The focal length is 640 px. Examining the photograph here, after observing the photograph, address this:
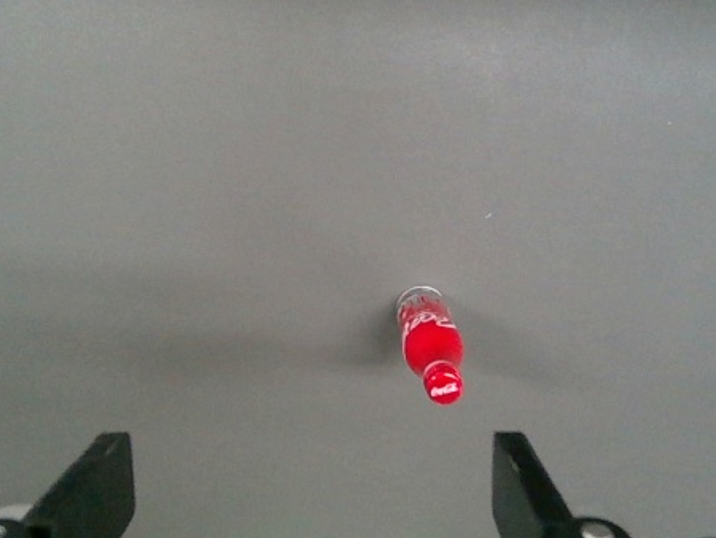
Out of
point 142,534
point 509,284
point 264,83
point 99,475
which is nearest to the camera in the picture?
point 99,475

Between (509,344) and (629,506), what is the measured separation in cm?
25.2

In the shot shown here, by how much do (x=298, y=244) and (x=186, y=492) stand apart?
12.12 inches

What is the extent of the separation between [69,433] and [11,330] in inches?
5.17

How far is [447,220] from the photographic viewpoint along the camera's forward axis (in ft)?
2.05

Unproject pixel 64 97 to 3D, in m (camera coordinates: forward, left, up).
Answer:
(0.582, 0.276, 0.161)

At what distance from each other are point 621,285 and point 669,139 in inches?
5.92

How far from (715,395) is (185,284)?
56.6 centimetres

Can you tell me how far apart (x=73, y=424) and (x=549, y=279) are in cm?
52.3

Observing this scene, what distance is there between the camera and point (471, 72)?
1.924ft

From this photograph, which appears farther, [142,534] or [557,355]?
[142,534]

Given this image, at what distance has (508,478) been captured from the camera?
131 mm

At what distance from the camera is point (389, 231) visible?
24.69 inches

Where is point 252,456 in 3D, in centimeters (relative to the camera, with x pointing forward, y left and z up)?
(69.2, 11.4, -20.0)

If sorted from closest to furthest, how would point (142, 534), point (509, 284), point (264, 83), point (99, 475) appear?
point (99, 475) < point (264, 83) < point (509, 284) < point (142, 534)

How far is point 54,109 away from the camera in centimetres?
58.5

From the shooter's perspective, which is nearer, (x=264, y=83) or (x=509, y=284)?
(x=264, y=83)

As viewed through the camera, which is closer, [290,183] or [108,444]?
[108,444]

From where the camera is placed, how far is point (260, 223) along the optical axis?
24.44 inches

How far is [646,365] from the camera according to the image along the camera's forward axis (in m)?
0.67

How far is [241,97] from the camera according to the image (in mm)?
586

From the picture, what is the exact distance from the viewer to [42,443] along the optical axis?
691 mm

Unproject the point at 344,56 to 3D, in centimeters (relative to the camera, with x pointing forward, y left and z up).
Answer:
(57.9, 1.3, 19.9)
